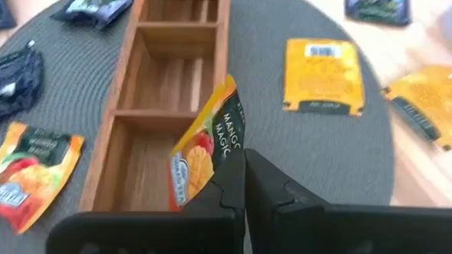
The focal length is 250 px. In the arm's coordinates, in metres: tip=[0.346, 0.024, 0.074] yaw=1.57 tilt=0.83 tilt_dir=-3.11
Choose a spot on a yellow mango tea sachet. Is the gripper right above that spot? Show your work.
Yellow mango tea sachet: at (206, 143)
Spot straight below the gripper: (237, 193)
Gap right in the picture ≈ -0.018 m
Gap up in the picture ≈ 0.012 m
Picture right, in the arm's axes = (cos(yaw), sin(yaw)) = (cos(1.57), sin(1.57)) = (0.001, 1.000)
Picture up, in the arm's axes = (-sin(yaw), cos(yaw)) = (-1.000, 0.001)
Move = gap right * picture right + gap up * picture up = -0.018 * (0.001, 1.000) + 0.012 * (-1.000, 0.001) = (-0.012, -0.018) m
Goal = tip + move = (0.346, 0.024) + (-0.012, -0.018) = (0.334, 0.006) m
Length of the move = sqrt((-0.012)^2 + (-0.018)^2) = 0.022 m
Lined up (within 0.02 m)? 0.022 >= 0.02, so no
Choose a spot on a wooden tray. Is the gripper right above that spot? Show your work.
Wooden tray: at (125, 103)
Spot straight below the gripper: (237, 193)
Gap right in the picture ≈ -0.079 m
Gap up in the picture ≈ 0.055 m
Picture right, in the arm's axes = (cos(yaw), sin(yaw)) = (cos(1.57), sin(1.57)) = (0.001, 1.000)
Picture up, in the arm's axes = (-sin(yaw), cos(yaw)) = (-1.000, 0.001)
Move = gap right * picture right + gap up * picture up = -0.079 * (0.001, 1.000) + 0.055 * (-1.000, 0.001) = (-0.055, -0.079) m
Goal = tip + move = (0.346, 0.024) + (-0.055, -0.079) = (0.291, -0.055) m
Length of the move = sqrt((-0.055)^2 + (-0.079)^2) = 0.096 m
Lined up (within 0.02 m)? 0.096 >= 0.02, so no
